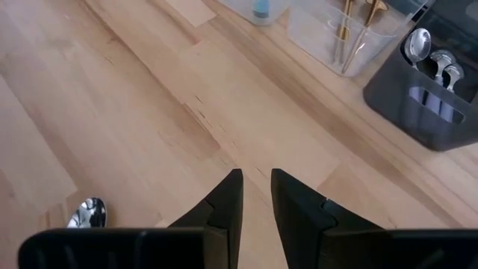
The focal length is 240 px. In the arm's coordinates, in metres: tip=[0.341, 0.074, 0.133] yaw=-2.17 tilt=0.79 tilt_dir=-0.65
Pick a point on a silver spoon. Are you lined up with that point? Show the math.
Silver spoon: pixel (453, 69)
Where the gripper would land, going straight down: (239, 216)
Offset right in the image ≈ 0.300 m
Offset up in the image ≈ 0.198 m
Image right, in the arm's axes = (cos(yaw), sin(yaw)) = (cos(-2.17), sin(-2.17)) = (-0.564, -0.826)
Image up, in the arm's axes = (-sin(yaw), cos(yaw)) = (0.826, -0.564)
Move = offset right · image right + offset up · image up = 0.300 · (-0.564, -0.826) + 0.198 · (0.826, -0.564) = (-0.006, -0.359) m
Target = tip + move = (0.341, 0.074) + (-0.006, -0.359) = (0.335, -0.285) m
Distance to move = √((-0.006)² + (-0.359)²) = 0.359 m
Lined up (within 0.02 m)? 0.359 ≥ 0.02, so no
